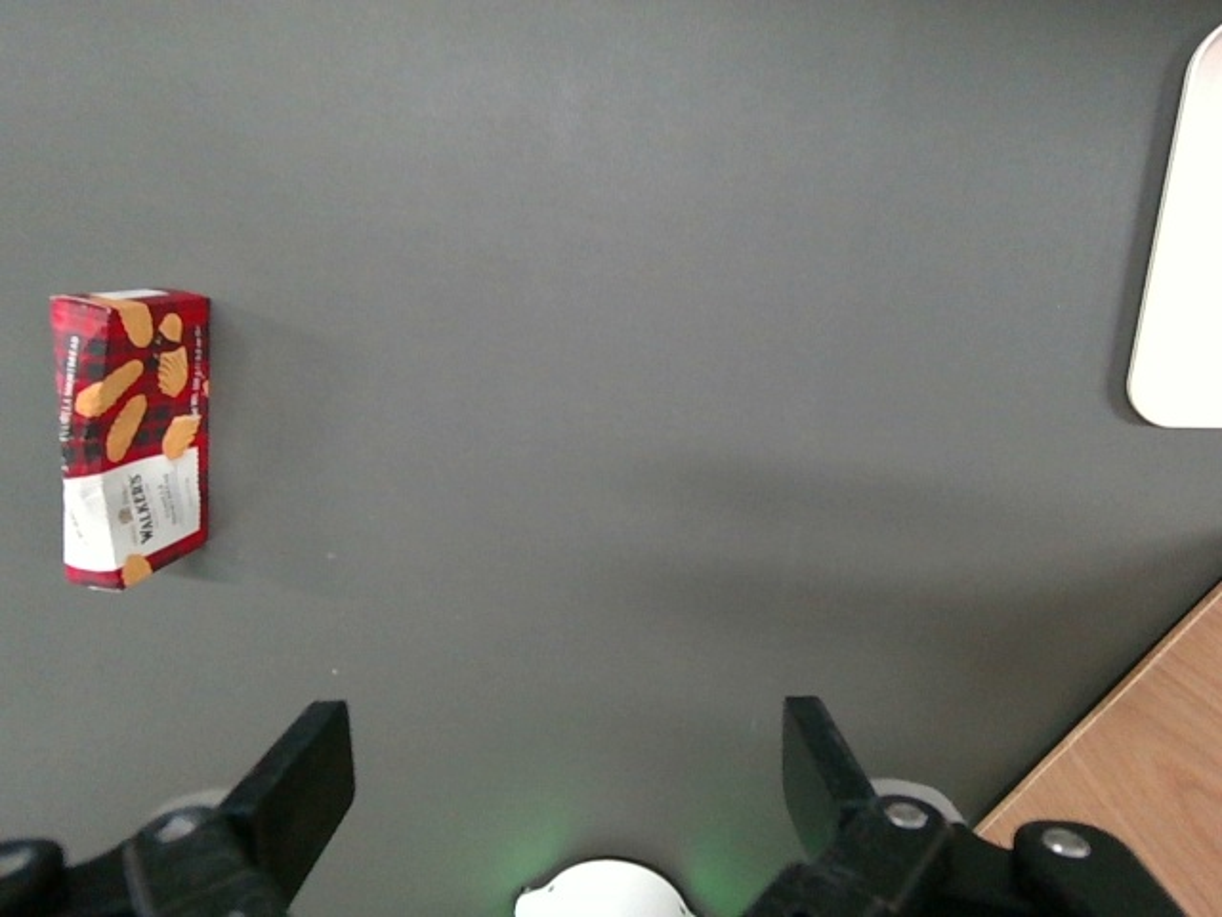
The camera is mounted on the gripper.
**To grasp the box, what opening width is needed?
a) 65 mm
b) 109 mm
c) 184 mm
d) 39 mm**
b

**Compute the depth of the box in camera coordinates.
a) 508 mm
b) 974 mm**
a

**Longest visible extent of the box?
a) 396 mm
b) 213 mm
c) 737 mm**
b

